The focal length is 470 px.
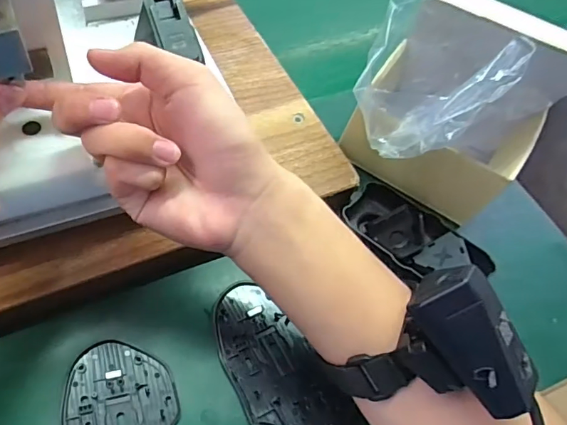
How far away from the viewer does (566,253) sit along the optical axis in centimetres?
41.5

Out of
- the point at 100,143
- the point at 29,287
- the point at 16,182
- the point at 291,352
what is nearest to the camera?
the point at 100,143

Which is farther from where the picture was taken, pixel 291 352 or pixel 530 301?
pixel 530 301

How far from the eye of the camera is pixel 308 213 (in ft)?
0.84

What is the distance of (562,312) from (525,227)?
7.0 centimetres

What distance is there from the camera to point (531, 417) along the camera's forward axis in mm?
243

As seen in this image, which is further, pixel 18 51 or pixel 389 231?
pixel 389 231

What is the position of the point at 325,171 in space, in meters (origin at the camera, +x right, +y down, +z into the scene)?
(0.029, -0.030, 0.380)

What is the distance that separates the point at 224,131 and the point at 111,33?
0.23m

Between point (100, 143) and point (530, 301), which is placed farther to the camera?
point (530, 301)

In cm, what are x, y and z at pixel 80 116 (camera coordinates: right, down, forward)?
(-9.9, -4.7, 21.9)

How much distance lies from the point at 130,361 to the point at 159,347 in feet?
0.07

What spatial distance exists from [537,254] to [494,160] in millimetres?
81

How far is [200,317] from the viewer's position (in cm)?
32.4

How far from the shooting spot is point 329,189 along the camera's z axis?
1.227 ft

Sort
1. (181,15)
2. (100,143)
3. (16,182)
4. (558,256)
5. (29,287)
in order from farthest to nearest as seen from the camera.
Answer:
1. (558,256)
2. (181,15)
3. (29,287)
4. (16,182)
5. (100,143)

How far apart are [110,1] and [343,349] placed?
33.3 centimetres

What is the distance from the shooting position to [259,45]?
17.62 inches

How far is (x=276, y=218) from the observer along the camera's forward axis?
0.820ft

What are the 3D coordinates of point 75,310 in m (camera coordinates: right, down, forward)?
(-0.149, 0.070, 0.306)

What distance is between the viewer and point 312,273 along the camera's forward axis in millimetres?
255

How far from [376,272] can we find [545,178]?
1.05 m

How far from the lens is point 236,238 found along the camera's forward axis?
0.25 m
